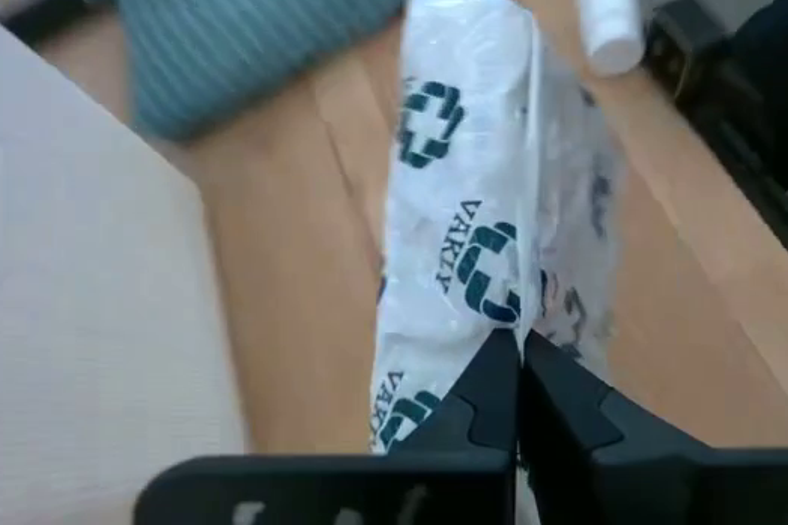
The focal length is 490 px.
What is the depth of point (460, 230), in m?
0.11
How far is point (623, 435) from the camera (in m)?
0.06
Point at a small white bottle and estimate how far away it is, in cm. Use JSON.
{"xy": [608, 11], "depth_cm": 31.7}
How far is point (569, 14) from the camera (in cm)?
37.1
